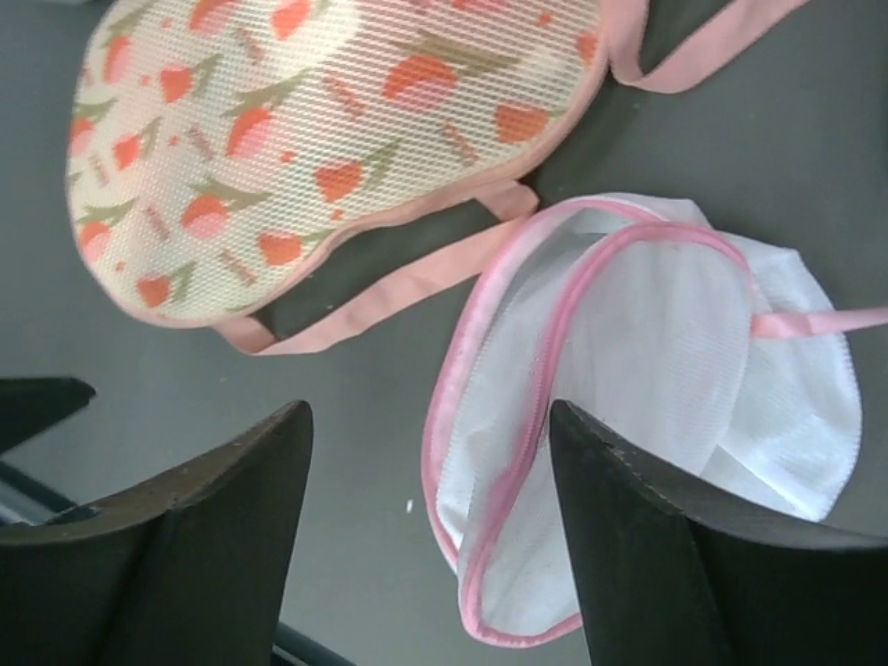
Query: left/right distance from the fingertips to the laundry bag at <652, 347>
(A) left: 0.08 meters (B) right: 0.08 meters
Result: (B) right: 0.08 meters
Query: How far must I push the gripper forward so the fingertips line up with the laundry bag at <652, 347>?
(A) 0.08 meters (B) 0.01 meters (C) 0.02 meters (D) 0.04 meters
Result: (D) 0.04 meters
